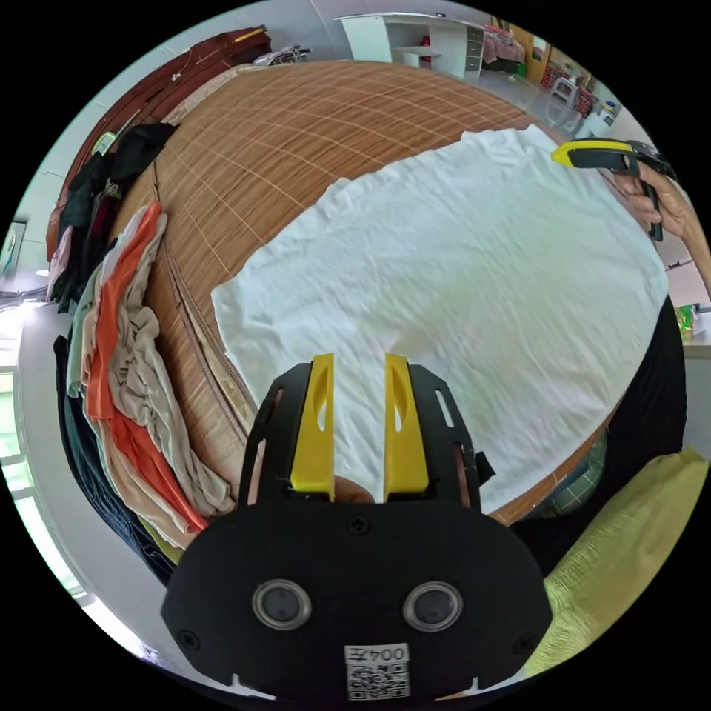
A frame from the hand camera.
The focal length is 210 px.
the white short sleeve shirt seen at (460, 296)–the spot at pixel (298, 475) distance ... 21.0 centimeters
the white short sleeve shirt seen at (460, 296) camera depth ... 19.4 centimeters
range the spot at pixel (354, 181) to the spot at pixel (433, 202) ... 10.6 centimeters
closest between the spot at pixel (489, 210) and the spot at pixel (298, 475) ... The spot at pixel (298, 475)
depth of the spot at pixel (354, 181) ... 21.1 centimeters
